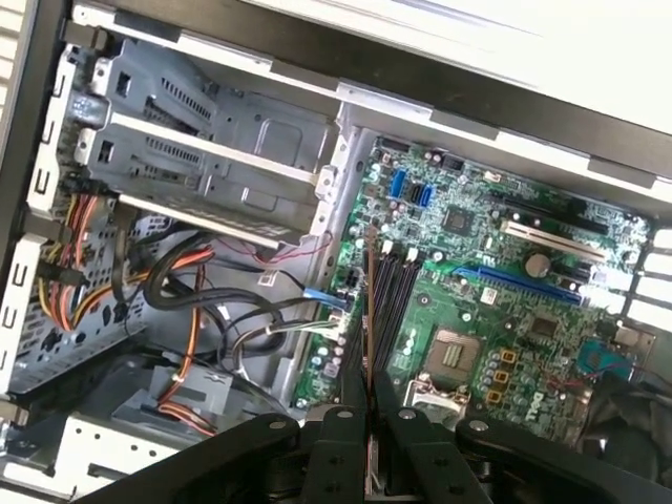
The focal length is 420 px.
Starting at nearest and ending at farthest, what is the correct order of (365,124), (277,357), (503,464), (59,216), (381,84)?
(503,464)
(381,84)
(59,216)
(365,124)
(277,357)

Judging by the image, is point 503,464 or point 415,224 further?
point 415,224

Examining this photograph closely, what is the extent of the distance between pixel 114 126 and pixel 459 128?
173mm

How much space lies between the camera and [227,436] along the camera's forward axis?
100 mm

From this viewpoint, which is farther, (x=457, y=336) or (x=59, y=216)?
(x=457, y=336)

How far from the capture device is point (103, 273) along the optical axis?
0.935 feet

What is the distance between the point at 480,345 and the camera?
35.2 cm

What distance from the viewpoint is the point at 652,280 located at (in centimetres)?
32.8

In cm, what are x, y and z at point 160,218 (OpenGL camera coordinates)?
(-14.7, 3.1, -34.4)

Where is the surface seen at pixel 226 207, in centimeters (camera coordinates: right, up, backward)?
(-9.6, 4.2, -35.9)

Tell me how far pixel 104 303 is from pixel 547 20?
0.415 m

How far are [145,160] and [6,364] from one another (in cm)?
13.3

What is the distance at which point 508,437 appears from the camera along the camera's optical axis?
0.103m

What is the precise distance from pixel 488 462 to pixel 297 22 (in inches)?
7.11

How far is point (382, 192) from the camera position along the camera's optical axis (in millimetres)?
341

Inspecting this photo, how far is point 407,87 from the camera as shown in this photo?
0.183 m

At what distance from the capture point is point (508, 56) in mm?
344
